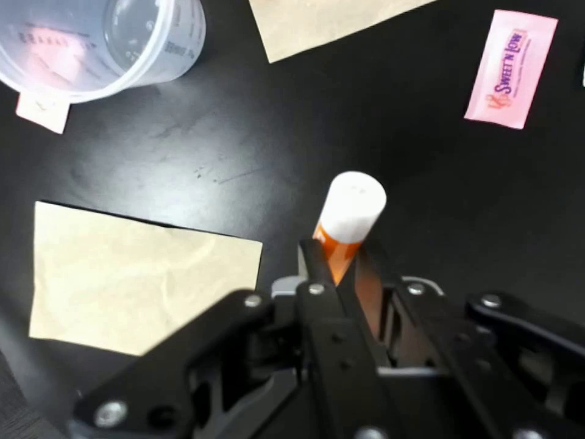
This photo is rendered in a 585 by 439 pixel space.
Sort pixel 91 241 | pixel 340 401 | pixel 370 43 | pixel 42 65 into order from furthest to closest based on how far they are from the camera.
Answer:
pixel 91 241 > pixel 370 43 > pixel 42 65 > pixel 340 401

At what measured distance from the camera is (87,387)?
345 mm

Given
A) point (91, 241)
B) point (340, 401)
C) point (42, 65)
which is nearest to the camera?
point (340, 401)

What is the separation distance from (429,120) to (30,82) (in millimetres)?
220

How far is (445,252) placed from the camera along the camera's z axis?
0.302 m

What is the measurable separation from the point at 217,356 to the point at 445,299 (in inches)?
2.57

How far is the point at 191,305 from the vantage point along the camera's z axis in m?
0.320

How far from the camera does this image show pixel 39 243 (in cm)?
31.5

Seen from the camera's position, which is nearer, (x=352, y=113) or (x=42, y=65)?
(x=42, y=65)

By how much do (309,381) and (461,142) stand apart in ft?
0.753

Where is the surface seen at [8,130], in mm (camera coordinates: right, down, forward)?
(-198, -62, 297)

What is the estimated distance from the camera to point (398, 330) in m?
0.127

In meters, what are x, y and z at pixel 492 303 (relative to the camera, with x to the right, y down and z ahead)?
(0.053, 0.022, 0.123)

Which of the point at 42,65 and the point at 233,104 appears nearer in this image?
the point at 42,65

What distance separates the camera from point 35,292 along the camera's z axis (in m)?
0.325

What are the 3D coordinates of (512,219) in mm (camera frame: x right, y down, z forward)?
(138, 0, 294)

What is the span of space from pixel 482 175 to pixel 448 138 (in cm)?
3.2

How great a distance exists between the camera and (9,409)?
151.5 cm

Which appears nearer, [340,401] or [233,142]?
[340,401]

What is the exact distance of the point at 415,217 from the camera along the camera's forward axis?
29.7 centimetres

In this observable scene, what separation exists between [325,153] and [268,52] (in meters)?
0.072

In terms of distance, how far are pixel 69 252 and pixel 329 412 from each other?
11.56 inches

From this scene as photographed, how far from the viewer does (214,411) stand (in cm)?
10.0
